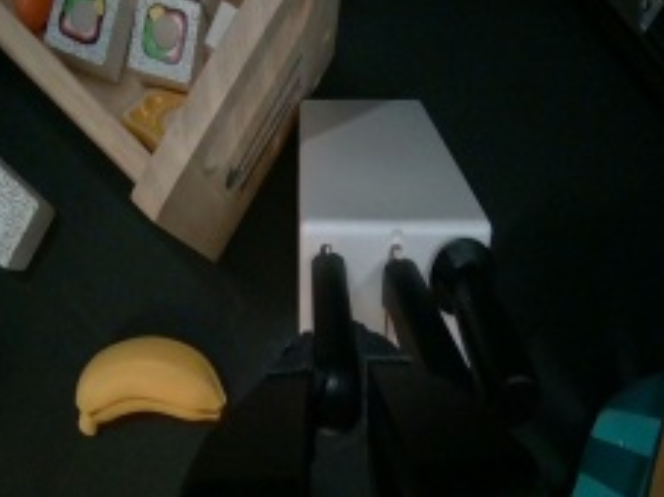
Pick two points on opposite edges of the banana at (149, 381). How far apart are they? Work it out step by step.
Actual span ≈ 7.8 cm
Opposite edges: (79, 390), (216, 374)
Apparent span = √((216 − 79)² + (390 − 374)²) = 138 px
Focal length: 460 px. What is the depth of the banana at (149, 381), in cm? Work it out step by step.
Depth = focal length × actual span ÷ apparent span = 460 × 7.8 ÷ 138 = 26.0 cm
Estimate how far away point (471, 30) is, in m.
0.293
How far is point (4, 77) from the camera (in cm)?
30.4
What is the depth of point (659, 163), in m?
0.285
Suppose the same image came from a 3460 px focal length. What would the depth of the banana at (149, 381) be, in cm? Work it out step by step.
Depth = focal length × actual span ÷ apparent span = 3460 × 7.8 ÷ 138 = 195.6 cm
